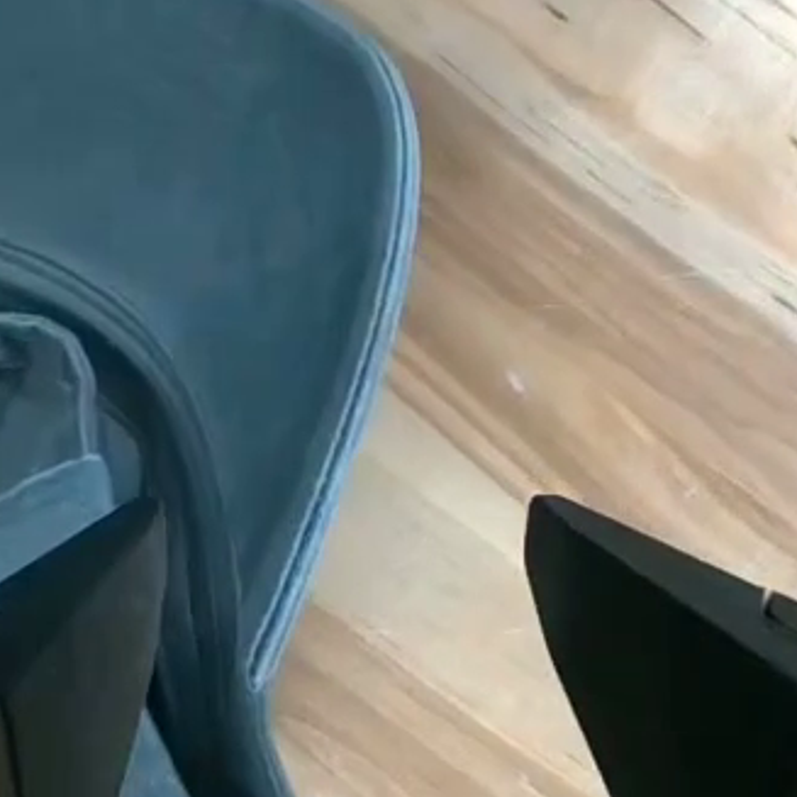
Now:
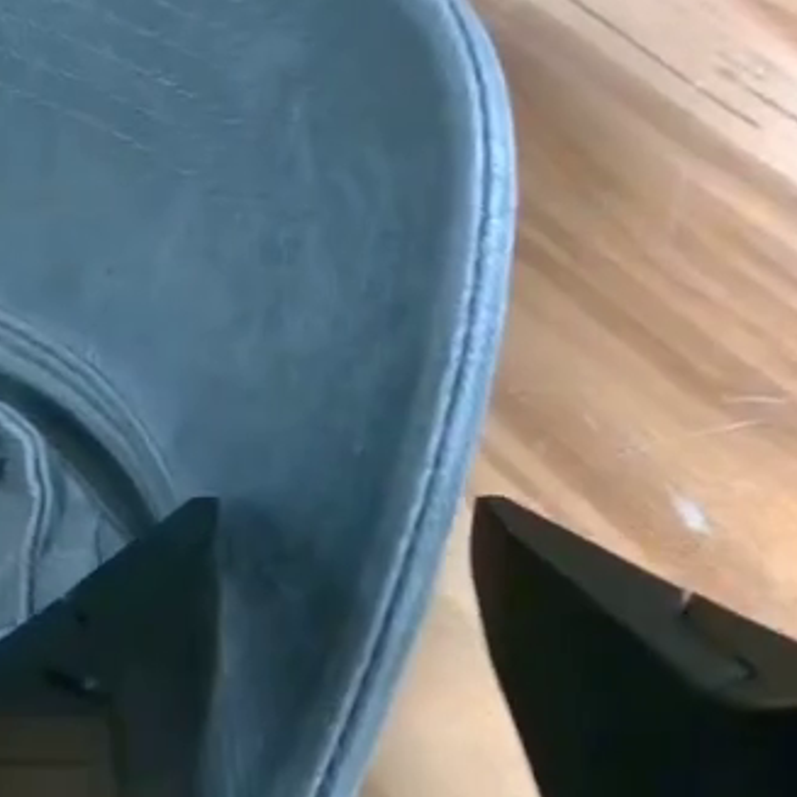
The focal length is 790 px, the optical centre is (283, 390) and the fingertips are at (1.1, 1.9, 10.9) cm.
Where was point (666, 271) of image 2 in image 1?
[498, 228]
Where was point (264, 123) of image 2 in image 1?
[243, 123]
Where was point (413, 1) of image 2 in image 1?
[353, 48]
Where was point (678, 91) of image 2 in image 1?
[504, 118]
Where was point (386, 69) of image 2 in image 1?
[337, 90]
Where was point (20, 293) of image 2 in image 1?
[59, 238]
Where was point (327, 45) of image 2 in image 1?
[289, 73]
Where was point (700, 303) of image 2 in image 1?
[516, 247]
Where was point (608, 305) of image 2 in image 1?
[461, 248]
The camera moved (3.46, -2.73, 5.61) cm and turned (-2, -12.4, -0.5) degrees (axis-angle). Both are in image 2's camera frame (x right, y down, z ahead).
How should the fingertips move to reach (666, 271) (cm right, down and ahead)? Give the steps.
Match in image 1: (498, 228)
Lens distortion: small
With the camera's turn undone = (498, 228) rotated by (2, 12.4, 0.5) degrees = (701, 186)
Shift in y = 186 - 271 = -85 px
Pixels from centre = 186 - 390 = -204 px
Depth = (focal length * move down - pixels from centre * move ahead) / shift = (790 * (-2.73) - (-204) * 5.61) / (-85) = (-2156.7 - (-1144.44)) / (-85) = -1012.26 / (-85) = 11.9 cm
Right of the camera = (x - centre x) * depth / focal length = (666 - 283) * 11.9 / 790 = 5.8 cm
Down from the camera = (y - centre y) * depth / focal length = (271 - 390) * 11.9 / 790 = -1.8 cm
Offset = (right, down, depth) - fingertips = (5.8, -1.8, 11.9) - (1.1, 1.9, 10.9) = (4.7, -3.7, 1.0) cm
Between the fingers? no
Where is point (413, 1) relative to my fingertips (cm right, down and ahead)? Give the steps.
Match in image 1: (353, 48)
Lens distortion: small
With the camera's turn undone = (353, 48) rotated by (2, 12.4, 0.5) degrees = (538, 0)
Shift in x = 538 - 413 = 125 px
Pixels from centre = 538 - 283 = 255 px
Depth = (focal length * move right - pixels from centre * move ahead) / shift = (790 * 3.46 - 255 * 5.61) / 125 = (2733.4 - 1430.55) / 125 = 1302.85 / 125 = 10.4 cm
Right of the camera = (x - centre x) * depth / focal length = (413 - 283) * 10.4 / 790 = 1.7 cm
Down from the camera = (y - centre y) * depth / focal length = (1 - 390) * 10.4 / 790 = -5.1 cm
Offset = (right, down, depth) - fingertips = (1.7, -5.1, 10.4) - (1.1, 1.9, 10.9) = (0.6, -7.0, -0.5) cm
Between the fingers? no
